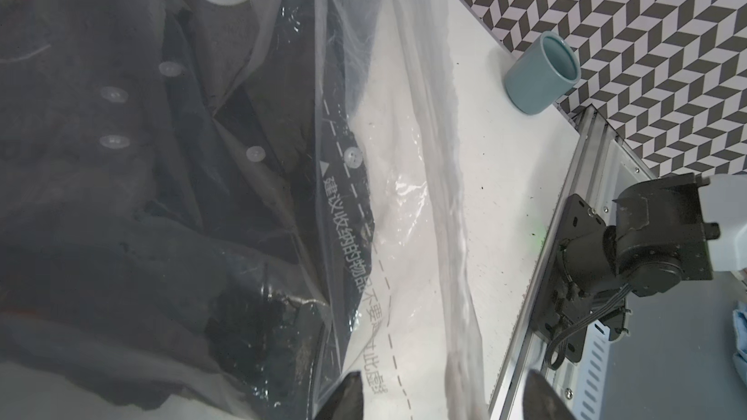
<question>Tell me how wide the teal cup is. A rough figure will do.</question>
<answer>~7 cm</answer>
